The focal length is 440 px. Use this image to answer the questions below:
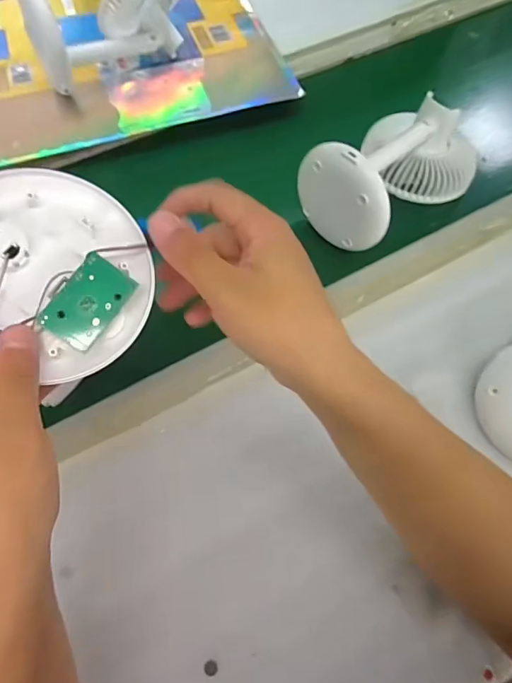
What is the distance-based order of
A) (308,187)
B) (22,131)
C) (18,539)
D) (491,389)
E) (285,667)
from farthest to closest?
(22,131) → (308,187) → (491,389) → (285,667) → (18,539)

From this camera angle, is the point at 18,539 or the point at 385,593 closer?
the point at 18,539

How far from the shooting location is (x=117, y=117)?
0.55 m

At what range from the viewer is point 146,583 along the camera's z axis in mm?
358

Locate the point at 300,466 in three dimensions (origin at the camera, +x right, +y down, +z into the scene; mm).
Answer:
(40, 112, 392)

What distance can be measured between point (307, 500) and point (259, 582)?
0.08 meters

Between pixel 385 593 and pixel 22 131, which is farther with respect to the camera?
pixel 22 131

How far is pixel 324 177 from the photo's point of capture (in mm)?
424

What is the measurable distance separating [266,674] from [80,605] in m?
0.15

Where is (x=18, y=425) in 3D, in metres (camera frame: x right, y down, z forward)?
(-0.105, 0.037, 0.193)

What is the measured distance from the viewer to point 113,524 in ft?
1.20

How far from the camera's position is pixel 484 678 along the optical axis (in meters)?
0.32

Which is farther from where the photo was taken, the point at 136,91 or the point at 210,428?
the point at 136,91

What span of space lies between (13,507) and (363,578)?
279 millimetres

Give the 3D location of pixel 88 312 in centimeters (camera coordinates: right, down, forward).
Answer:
(-8.4, -1.5, 22.1)

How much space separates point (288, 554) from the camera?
1.228ft

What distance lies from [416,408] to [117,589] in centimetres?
27.4

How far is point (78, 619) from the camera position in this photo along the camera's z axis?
0.33 meters

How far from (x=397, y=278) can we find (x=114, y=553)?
1.200 feet

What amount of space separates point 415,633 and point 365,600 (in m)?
0.04

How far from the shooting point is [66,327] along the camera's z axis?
217 mm

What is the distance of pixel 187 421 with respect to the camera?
40.3 cm

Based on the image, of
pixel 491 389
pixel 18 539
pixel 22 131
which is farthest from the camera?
pixel 22 131
